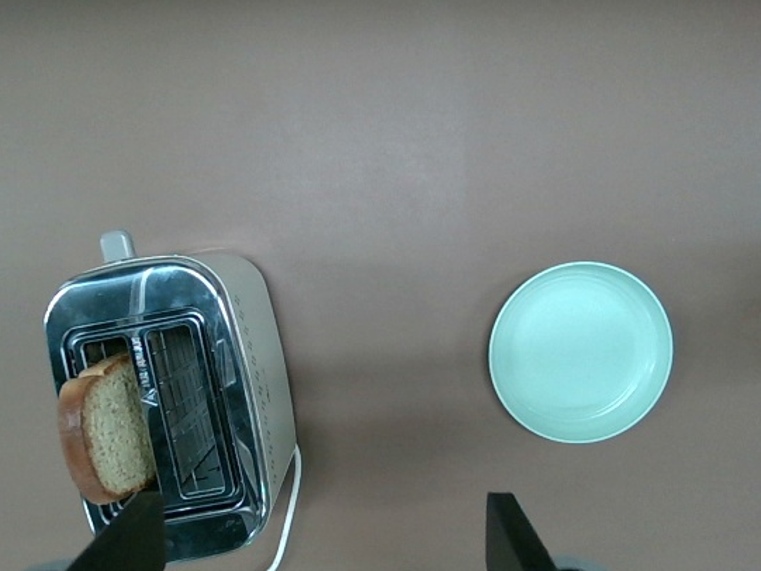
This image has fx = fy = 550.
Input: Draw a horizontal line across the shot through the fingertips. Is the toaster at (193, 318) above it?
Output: yes
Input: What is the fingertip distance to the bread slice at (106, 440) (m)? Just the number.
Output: 0.307
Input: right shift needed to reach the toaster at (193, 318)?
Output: no
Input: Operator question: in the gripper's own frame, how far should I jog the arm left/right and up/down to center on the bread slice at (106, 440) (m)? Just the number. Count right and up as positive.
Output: -0.182, -0.068
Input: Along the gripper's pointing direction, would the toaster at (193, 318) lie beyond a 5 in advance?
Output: yes
